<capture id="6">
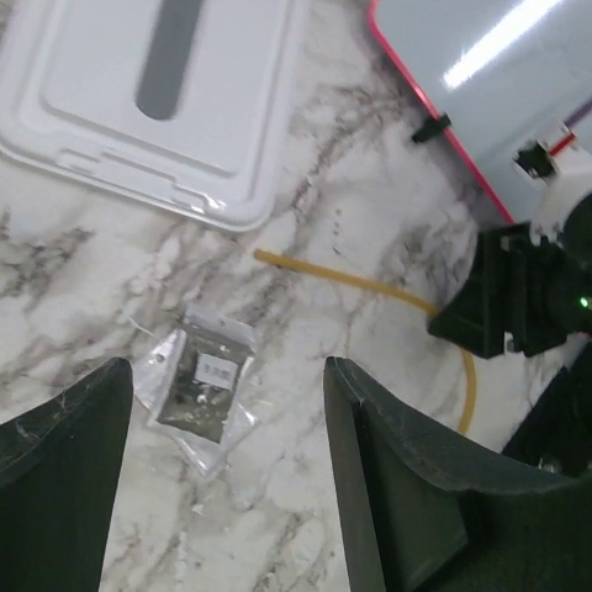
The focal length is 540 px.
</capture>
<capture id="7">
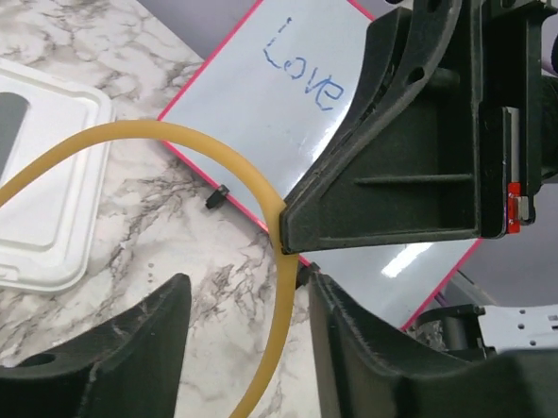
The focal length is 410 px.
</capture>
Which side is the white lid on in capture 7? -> Left.
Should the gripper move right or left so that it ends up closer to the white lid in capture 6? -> Left.
